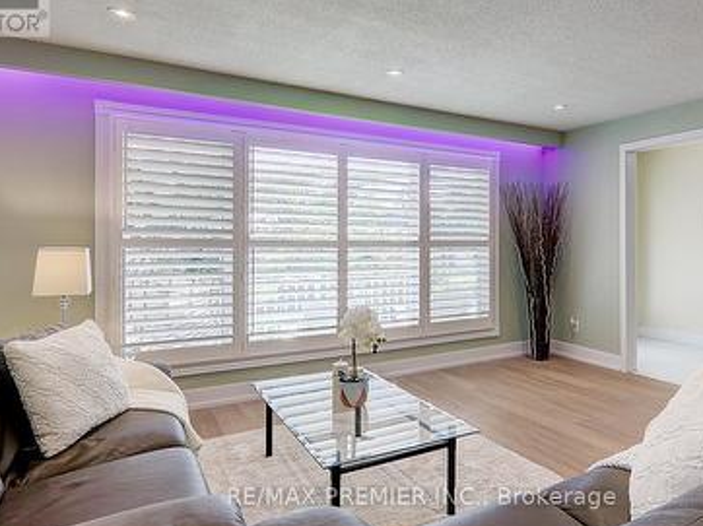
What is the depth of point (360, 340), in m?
2.459
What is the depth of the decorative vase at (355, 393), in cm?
242.0
